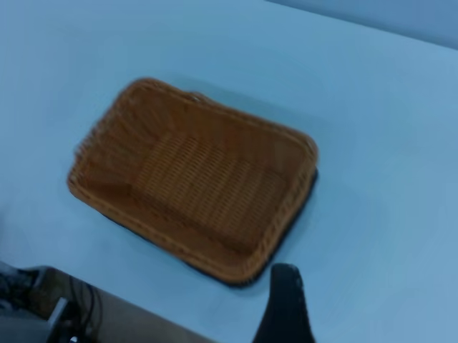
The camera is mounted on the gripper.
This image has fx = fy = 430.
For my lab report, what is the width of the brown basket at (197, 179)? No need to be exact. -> 8 inches.
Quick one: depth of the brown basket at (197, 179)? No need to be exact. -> 26 inches.
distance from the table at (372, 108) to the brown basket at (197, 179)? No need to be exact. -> 11 inches.
